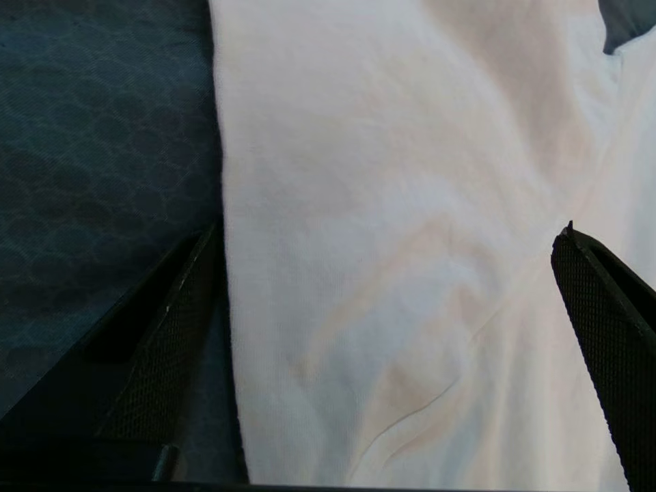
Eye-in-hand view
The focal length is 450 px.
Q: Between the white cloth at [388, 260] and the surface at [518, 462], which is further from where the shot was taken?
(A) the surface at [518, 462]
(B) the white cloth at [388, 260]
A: (A)
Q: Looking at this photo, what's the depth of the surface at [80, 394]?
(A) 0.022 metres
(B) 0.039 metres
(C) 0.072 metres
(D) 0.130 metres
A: (C)
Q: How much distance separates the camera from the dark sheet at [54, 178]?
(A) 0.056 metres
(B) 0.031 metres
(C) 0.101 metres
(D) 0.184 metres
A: (C)
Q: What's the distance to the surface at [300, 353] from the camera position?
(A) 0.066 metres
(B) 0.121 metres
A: (B)
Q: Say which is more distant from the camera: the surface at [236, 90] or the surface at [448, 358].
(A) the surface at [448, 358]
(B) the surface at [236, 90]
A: (A)
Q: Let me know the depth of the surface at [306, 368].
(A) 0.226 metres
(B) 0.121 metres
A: (B)
